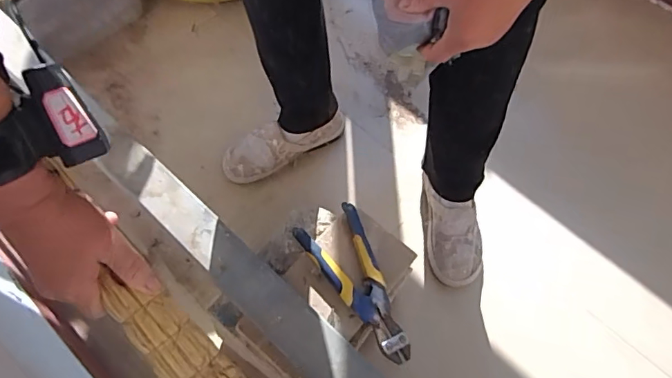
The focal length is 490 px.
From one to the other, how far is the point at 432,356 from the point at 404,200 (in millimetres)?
267

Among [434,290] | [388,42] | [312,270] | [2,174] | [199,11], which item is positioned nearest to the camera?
[2,174]

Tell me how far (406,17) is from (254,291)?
0.34 meters

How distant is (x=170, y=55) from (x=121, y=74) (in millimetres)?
109

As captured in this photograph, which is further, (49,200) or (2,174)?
(49,200)

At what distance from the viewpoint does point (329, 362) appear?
1.763 ft

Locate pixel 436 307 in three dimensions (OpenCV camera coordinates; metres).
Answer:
(0.162, 0.193, 0.806)

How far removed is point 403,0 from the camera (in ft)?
1.58

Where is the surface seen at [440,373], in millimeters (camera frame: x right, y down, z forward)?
(158, 282, 758)

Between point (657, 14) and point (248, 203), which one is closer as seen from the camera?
point (248, 203)

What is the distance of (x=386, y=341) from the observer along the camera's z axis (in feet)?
1.92

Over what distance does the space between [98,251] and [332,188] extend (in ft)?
1.86

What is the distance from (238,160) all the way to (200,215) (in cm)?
25.9

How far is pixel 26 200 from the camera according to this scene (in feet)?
1.06

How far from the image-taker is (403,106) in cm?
96.6

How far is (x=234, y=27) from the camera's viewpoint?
1.05m

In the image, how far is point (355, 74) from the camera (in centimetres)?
101.0

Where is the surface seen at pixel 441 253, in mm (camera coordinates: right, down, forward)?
(169, 105, 805)

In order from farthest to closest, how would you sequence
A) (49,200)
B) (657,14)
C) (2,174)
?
(657,14) > (49,200) > (2,174)

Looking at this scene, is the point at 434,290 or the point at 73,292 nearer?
the point at 73,292

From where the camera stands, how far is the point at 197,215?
605 mm

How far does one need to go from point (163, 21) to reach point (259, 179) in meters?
0.44

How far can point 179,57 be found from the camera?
101.9cm
